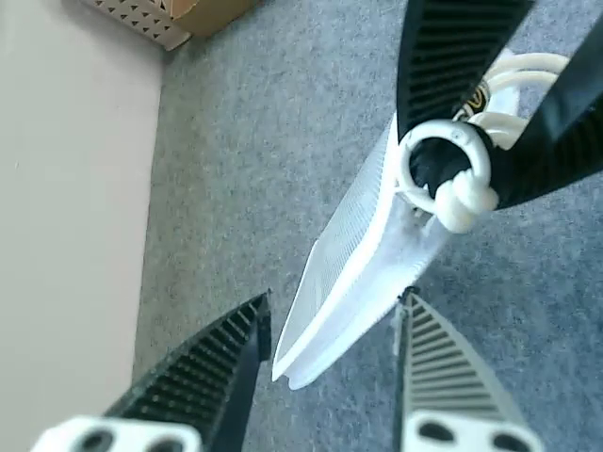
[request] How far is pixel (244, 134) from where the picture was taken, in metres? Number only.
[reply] 0.416
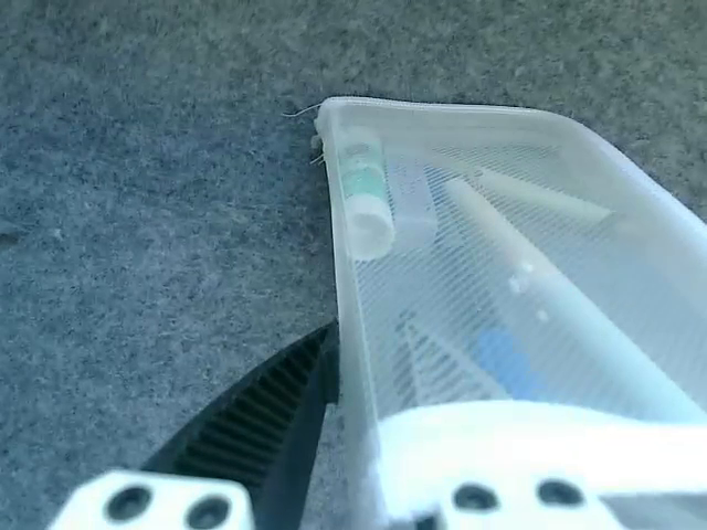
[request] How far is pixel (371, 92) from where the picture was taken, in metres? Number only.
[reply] 0.260
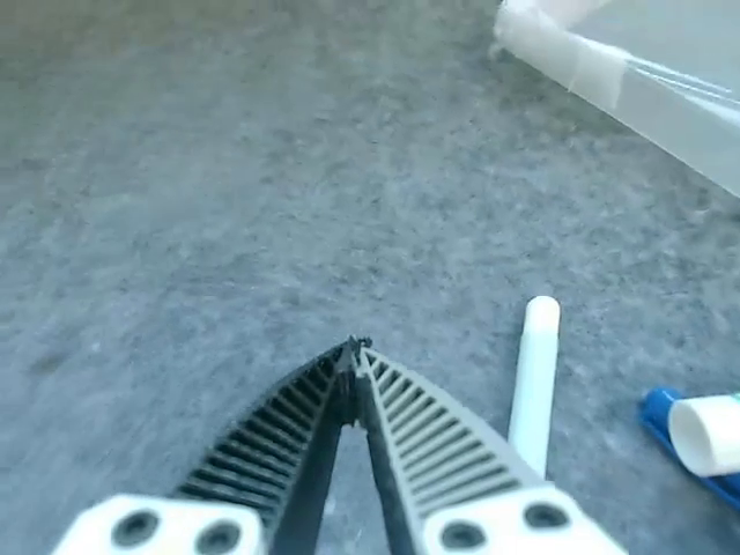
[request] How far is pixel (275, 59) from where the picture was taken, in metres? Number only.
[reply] 0.303
